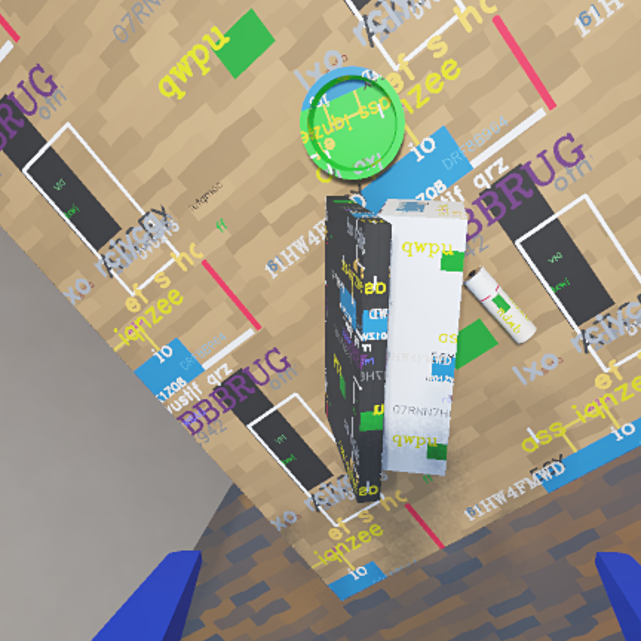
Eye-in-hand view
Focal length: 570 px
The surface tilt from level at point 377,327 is 20°.
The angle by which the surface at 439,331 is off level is 0°.
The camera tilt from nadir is 22°.
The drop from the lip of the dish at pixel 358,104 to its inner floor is 1.0 centimetres.
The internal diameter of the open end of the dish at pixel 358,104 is 4.9 centimetres.
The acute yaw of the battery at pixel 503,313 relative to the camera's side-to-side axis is 45°.
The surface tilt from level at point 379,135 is 0°.
